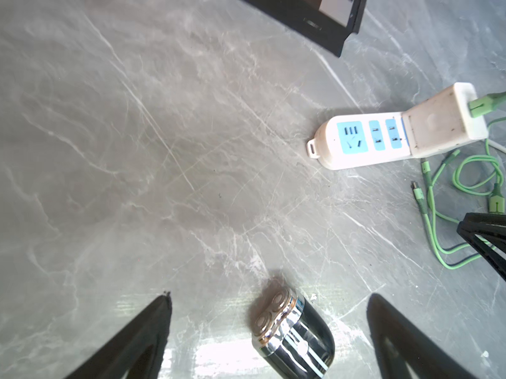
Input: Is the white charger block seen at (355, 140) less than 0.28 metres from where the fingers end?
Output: Yes
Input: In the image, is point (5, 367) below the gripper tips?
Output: Yes
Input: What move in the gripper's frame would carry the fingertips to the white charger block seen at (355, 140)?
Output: Right: 0.092 metres, up: 0.026 metres, forward: 0.162 metres
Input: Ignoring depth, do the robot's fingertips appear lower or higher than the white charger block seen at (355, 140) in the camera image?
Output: Lower
